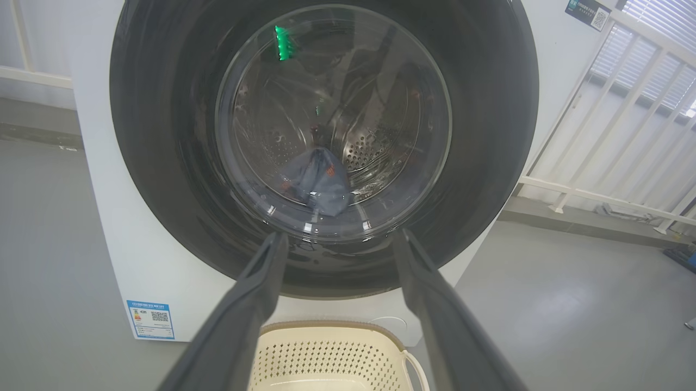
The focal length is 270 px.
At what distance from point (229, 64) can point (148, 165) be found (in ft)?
0.464

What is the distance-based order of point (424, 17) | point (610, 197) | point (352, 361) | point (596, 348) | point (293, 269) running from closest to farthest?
point (424, 17) < point (293, 269) < point (352, 361) < point (596, 348) < point (610, 197)

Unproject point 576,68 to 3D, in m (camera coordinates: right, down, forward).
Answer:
(0.294, -0.158, 0.328)

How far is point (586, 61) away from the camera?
0.324 metres

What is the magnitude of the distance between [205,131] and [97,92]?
0.379 feet

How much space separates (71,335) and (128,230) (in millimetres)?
308

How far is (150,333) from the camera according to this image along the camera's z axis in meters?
0.464

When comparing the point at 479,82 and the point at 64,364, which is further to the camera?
the point at 64,364

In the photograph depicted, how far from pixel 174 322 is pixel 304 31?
51.1cm

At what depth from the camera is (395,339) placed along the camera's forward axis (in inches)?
18.40

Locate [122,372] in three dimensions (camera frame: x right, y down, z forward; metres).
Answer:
(-0.390, 0.314, 0.429)

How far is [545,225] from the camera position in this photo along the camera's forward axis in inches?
51.54

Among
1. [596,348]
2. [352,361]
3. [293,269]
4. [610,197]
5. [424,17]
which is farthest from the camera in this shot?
[610,197]

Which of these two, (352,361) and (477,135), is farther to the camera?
(352,361)

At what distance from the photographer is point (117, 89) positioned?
24.1 centimetres

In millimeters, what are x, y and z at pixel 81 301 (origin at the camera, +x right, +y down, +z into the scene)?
(-538, 225, 501)

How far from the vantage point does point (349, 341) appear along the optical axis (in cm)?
48.2

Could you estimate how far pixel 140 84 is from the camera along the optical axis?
24.4 centimetres

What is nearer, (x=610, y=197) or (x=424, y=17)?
(x=424, y=17)

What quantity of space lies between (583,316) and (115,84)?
1246 mm

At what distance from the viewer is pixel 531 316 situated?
2.558 ft

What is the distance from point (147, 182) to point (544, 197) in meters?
1.690

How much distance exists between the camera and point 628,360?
682 millimetres
